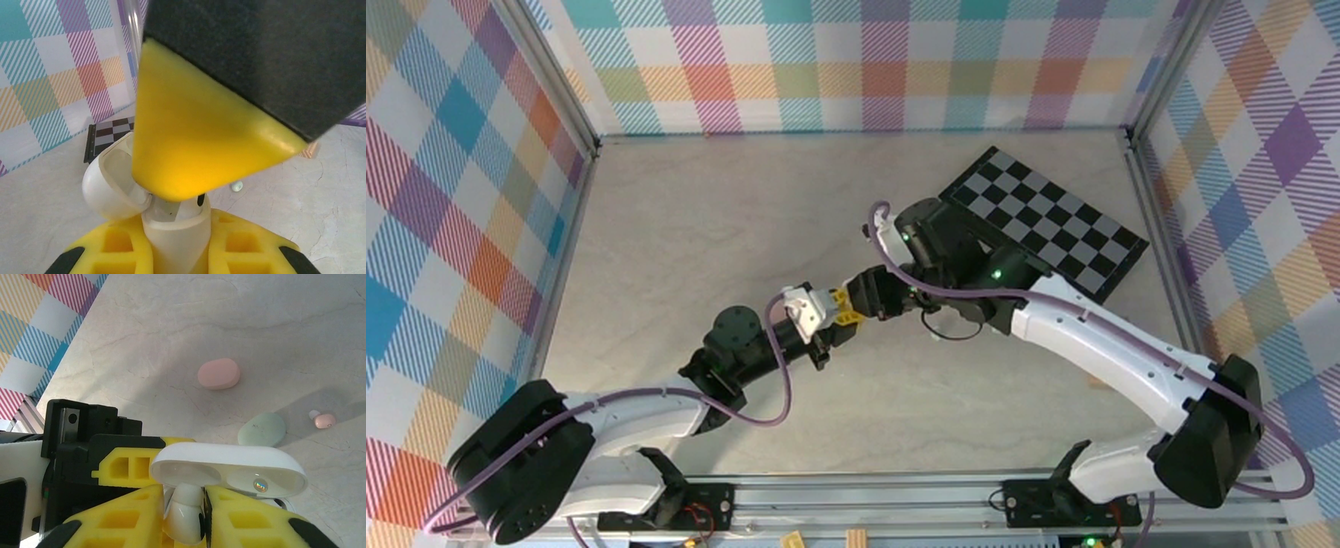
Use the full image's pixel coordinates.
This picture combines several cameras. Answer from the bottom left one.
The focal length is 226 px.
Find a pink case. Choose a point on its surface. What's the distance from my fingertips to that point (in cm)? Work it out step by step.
Where the fingertips would meet: pixel (184, 496), depth ≈ 9.3 cm
Pink case: pixel (218, 374), depth ≈ 31.7 cm
Forward = object depth − fingertip depth = 31.7 − 9.3 = 22.4 cm
Right of the fingertips ≈ 5.3 cm
Down from the fingertips ≈ -8.8 cm
Distance = √(forward² + right² + down²) = √(22.4² + 5.3² + (-8.8)²) = 24.6 cm
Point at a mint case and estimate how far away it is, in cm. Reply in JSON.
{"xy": [262, 429], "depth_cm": 27.0}
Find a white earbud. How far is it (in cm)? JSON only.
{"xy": [186, 516], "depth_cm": 8.7}
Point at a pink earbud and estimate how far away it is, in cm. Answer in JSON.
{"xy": [324, 421], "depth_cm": 25.4}
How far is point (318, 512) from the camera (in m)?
0.247
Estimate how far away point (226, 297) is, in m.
0.368
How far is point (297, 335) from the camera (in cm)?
30.0
